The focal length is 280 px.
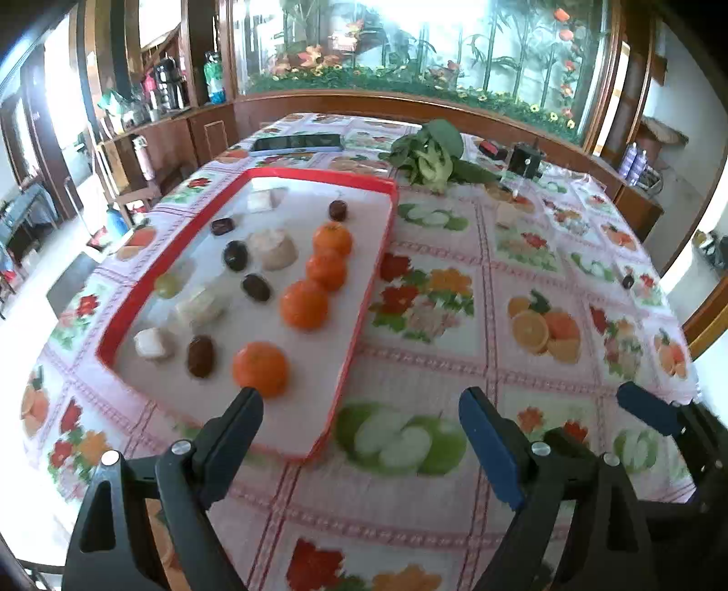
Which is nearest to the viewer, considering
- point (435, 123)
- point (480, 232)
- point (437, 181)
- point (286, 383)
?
point (286, 383)

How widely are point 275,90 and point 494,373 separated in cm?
145.4

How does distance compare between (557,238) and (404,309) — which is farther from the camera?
(557,238)

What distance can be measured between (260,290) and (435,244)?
0.176 meters

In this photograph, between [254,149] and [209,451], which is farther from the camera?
[254,149]

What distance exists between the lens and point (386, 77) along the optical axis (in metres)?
0.911

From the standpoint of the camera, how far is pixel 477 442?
0.291 feet

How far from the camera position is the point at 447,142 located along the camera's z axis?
37.6cm

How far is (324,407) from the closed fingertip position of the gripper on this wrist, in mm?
53

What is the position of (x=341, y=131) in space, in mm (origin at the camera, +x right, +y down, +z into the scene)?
(-38, -368, 478)

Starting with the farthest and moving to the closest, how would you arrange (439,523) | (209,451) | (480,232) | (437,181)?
(437,181) → (480,232) → (439,523) → (209,451)

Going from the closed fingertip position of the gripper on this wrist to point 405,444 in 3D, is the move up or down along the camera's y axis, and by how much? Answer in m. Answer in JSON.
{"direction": "down", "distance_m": 0.048}

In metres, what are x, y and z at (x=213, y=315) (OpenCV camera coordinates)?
(-0.114, 0.002, 0.197)

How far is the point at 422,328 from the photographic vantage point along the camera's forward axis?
0.214 meters

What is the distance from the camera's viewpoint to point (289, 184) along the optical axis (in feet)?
1.053

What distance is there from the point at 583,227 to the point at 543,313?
0.864 feet

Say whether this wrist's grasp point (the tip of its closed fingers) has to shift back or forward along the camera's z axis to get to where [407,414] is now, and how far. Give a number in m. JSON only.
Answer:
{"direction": "forward", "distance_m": 0.042}

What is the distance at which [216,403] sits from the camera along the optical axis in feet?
0.544

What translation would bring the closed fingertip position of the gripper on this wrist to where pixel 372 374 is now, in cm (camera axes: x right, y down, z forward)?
(0.9, 0.7, 5.9)

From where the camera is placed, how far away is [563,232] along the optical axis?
321 millimetres

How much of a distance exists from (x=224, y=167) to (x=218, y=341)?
335 millimetres

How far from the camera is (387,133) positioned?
0.483 meters

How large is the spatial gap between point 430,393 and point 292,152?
43.1 centimetres

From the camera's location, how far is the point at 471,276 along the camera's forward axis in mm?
251

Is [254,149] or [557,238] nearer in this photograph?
[557,238]

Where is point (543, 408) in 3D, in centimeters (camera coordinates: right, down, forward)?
(14.2, 7.3, 17.4)

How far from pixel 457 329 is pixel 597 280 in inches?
9.50
